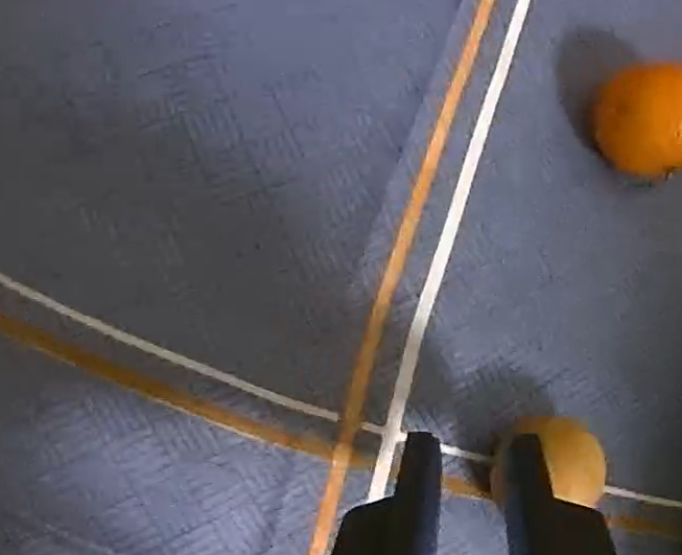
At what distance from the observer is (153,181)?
129mm

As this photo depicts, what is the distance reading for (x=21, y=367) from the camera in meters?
0.12

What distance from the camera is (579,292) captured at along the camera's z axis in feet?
0.49

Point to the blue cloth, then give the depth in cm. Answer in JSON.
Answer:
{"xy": [90, 133], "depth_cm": 12.7}

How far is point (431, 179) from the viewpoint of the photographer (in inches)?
5.69

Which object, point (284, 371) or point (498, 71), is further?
point (498, 71)

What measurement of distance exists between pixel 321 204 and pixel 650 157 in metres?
0.08

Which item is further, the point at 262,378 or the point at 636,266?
the point at 636,266

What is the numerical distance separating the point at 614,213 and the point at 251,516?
0.380 ft

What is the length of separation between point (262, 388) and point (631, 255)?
99 millimetres

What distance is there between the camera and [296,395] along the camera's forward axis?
131 millimetres

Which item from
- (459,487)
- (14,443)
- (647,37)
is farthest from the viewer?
(647,37)

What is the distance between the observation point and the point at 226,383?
128 millimetres

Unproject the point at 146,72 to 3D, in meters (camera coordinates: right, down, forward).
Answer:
(-0.044, -0.044, 0.131)

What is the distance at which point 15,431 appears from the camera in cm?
11.5

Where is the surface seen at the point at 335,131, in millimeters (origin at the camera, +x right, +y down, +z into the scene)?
(-2, -32, 140)

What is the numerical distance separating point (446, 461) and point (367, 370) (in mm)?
27

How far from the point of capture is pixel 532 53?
155 mm
